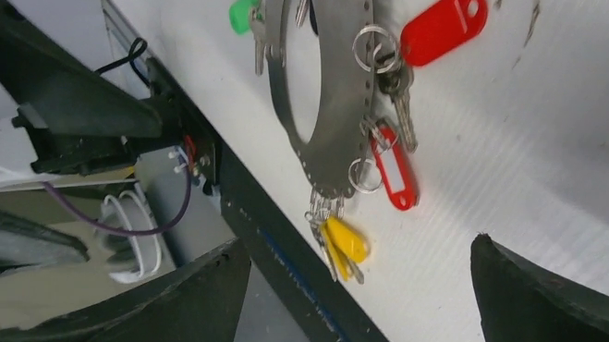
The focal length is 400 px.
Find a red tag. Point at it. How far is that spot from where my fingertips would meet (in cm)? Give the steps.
Where the fingertips would meet: pixel (359, 243), depth ≈ 14.9 cm
Red tag: pixel (450, 23), depth ≈ 17.0 cm
Forward = object depth - fingertip depth = 17.0 - 14.9 = 2.1 cm
Right of the fingertips ≈ 3.9 cm
Down from the fingertips ≈ -9.2 cm
Total distance = sqrt(forward^2 + right^2 + down^2) = sqrt(2.1^2 + 3.9^2 + (-9.2)^2) = 10.2 cm
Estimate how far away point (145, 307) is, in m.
0.081
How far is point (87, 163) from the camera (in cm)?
41.4
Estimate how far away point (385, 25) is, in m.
0.200
